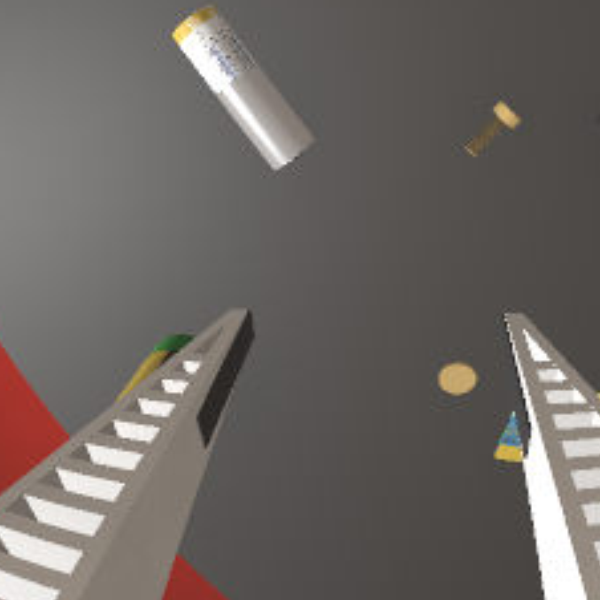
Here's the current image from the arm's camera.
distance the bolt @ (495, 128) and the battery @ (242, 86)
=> 4.0 inches
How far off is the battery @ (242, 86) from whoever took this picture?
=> 8.5 inches
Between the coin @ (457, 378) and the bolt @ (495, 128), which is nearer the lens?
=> the bolt
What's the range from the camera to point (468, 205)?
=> 9.5 inches
